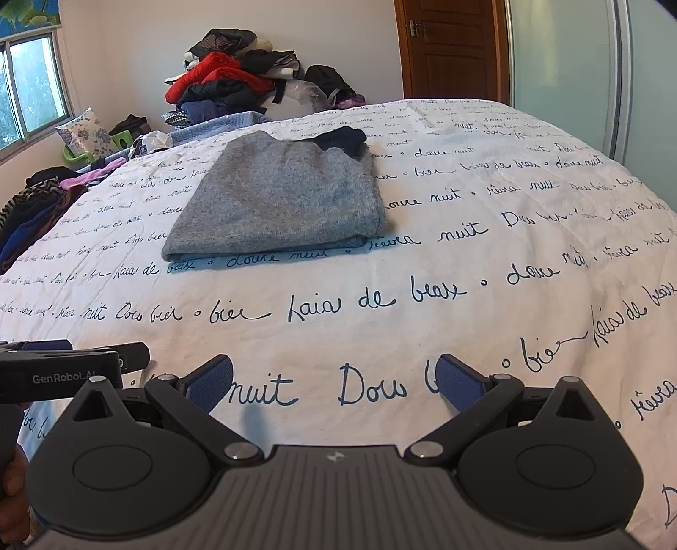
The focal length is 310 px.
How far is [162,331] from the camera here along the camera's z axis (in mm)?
210

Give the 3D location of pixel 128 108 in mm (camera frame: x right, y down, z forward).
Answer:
(-1946, -1642, 2181)

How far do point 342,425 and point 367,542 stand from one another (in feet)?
0.38

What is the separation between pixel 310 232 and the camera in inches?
9.84

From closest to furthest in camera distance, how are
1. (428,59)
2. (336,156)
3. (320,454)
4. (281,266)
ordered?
(320,454), (281,266), (336,156), (428,59)

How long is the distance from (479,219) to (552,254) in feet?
0.26

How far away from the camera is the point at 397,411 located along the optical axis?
14.7cm

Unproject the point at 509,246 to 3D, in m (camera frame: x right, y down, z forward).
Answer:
(0.145, -0.030, 0.234)

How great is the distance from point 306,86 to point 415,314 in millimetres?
2123

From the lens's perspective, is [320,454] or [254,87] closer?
[320,454]

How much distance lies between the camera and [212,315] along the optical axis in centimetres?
21.8

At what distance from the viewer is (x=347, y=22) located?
1.83 m

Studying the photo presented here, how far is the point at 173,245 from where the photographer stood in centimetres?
26.2

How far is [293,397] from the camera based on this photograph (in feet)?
0.53

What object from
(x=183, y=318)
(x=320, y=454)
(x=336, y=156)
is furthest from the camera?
(x=336, y=156)

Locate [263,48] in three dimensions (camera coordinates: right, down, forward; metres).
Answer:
(-0.523, -1.716, 1.817)

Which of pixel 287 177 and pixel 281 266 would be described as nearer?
pixel 281 266

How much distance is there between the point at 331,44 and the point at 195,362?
2600 millimetres

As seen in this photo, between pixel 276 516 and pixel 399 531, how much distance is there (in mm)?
18

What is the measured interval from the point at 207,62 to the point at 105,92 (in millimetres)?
1544

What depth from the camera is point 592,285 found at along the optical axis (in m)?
0.18

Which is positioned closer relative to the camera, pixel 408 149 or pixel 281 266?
pixel 281 266

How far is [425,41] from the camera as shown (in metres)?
1.87
